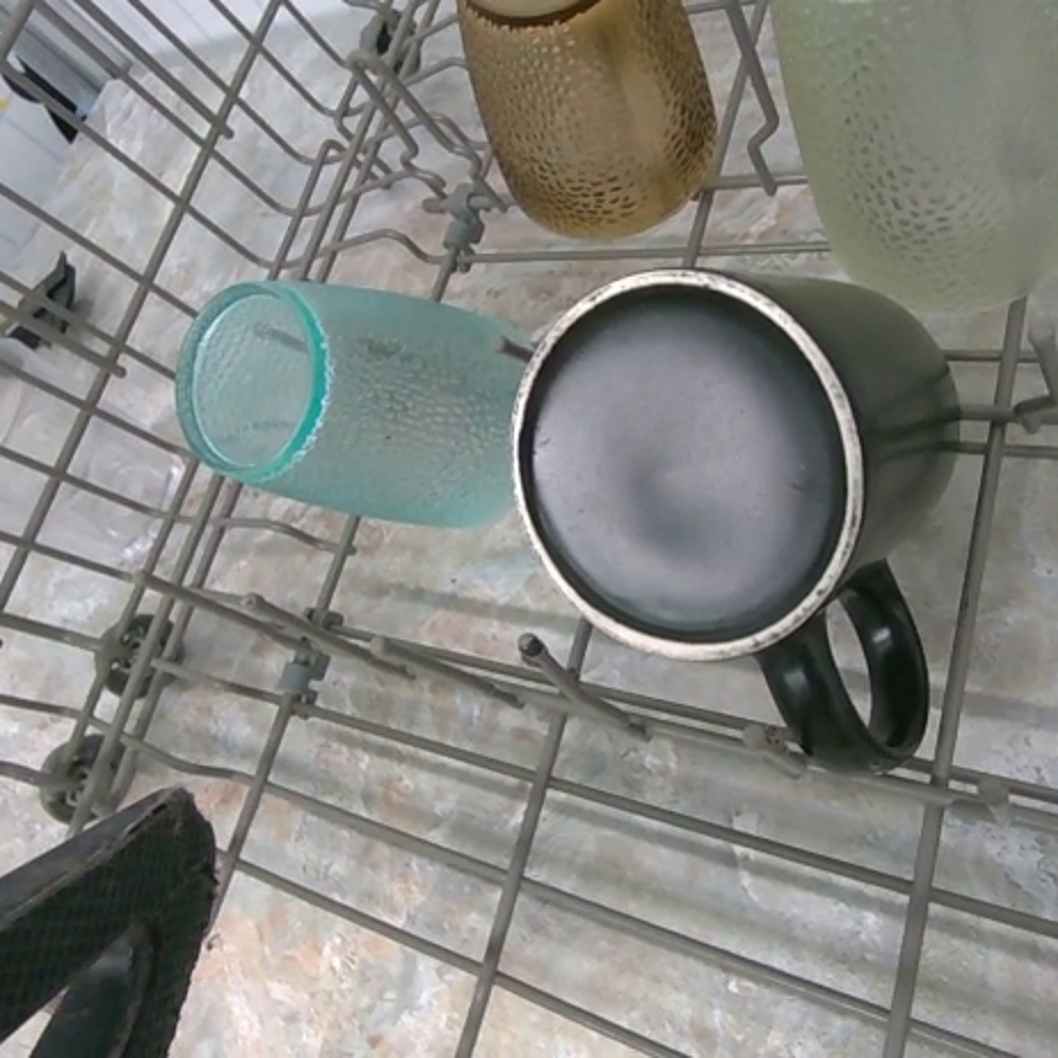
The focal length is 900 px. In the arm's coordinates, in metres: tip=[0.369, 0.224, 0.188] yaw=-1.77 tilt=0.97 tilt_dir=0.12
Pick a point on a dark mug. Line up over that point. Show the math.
Dark mug: at (704, 465)
Spot straight below the gripper: (908, 893)
Gap right in the image ≈ -0.010 m
Gap up in the image ≈ 0.075 m
Image right, in the arm's axes = (cos(yaw), sin(yaw)) = (cos(-1.77), sin(-1.77)) = (-0.198, -0.980)
Image up, in the arm's axes = (-sin(yaw), cos(yaw)) = (0.980, -0.198)
Move = gap right × image right + gap up × image up = -0.010 × (-0.198, -0.980) + 0.075 × (0.980, -0.198) = (0.075, -0.005) m
Goal = tip + move = (0.369, 0.224) + (0.075, -0.005) = (0.444, 0.219) m
Length of the move = √(0.075² + (-0.005)²) = 0.075 m
Lined up before the move (within 0.02 m)? 0.075 ≥ 0.02, so no
